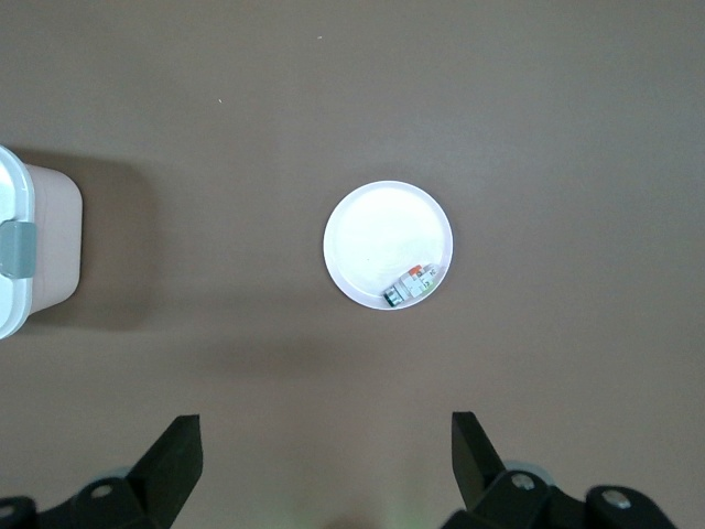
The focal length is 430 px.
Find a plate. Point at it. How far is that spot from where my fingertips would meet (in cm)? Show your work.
Where the fingertips would meet: at (326, 421), depth ≈ 16.4 cm
Plate: at (388, 228), depth ≈ 61.9 cm
Ahead = object depth - fingertip depth = 61.9 - 16.4 = 45.5 cm
Right of the fingertips ≈ 5.9 cm
Down from the fingertips ≈ -11.4 cm
Straight-line distance = √(ahead² + right² + down²) = √(45.5² + 5.9² + (-11.4)²) = 47.3 cm
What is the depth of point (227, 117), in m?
0.609
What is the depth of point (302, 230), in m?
0.626
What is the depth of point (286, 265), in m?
0.631
